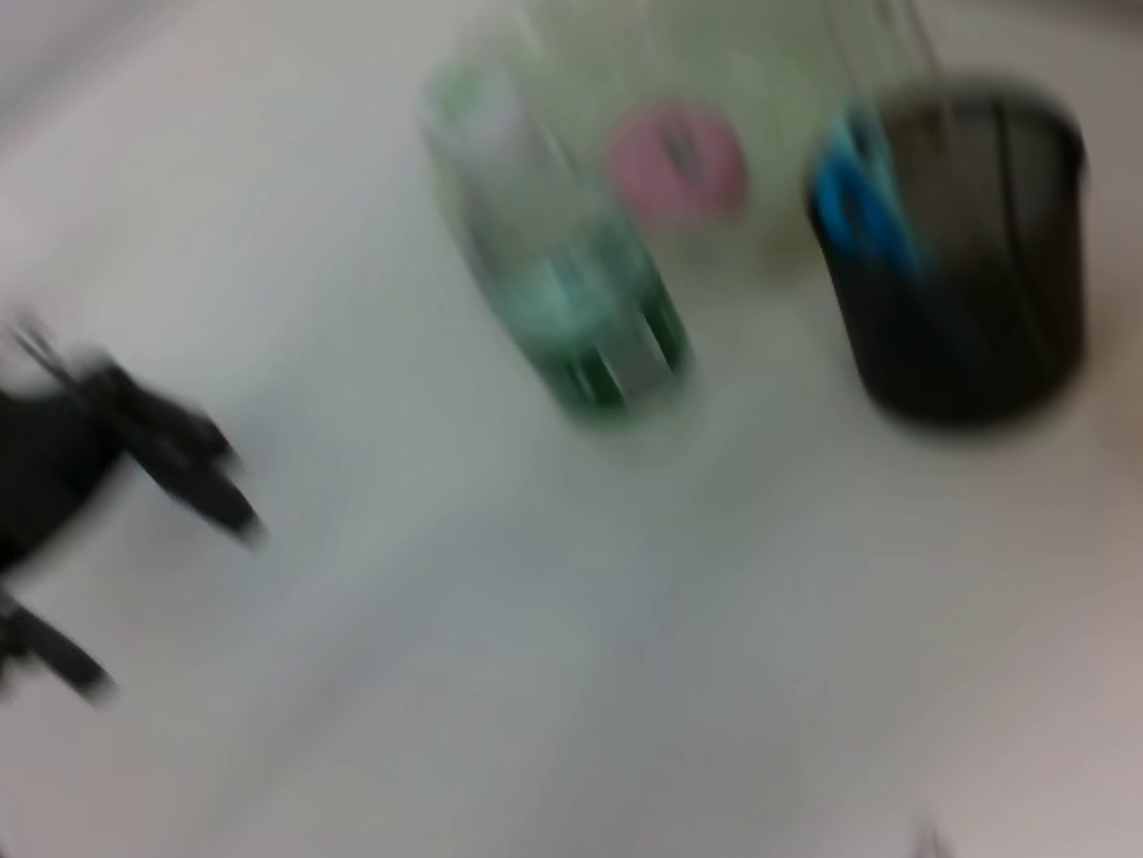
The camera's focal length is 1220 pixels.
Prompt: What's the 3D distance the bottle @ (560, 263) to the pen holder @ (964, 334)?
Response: About 13 centimeters.

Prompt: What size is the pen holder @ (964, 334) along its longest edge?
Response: About 12 centimeters.

